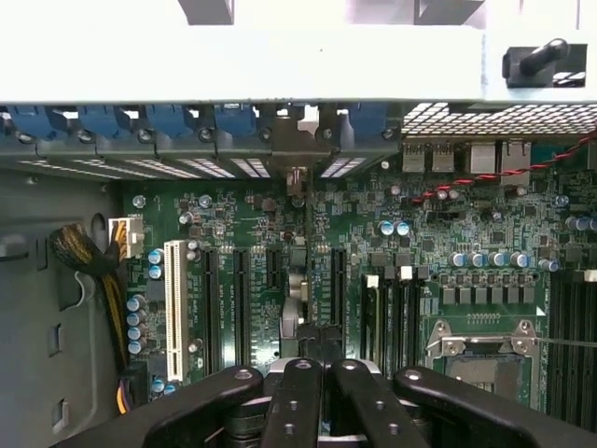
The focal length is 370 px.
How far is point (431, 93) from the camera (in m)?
0.083
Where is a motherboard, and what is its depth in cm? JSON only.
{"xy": [442, 282], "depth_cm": 23.7}
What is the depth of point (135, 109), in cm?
12.0
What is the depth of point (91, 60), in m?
0.081
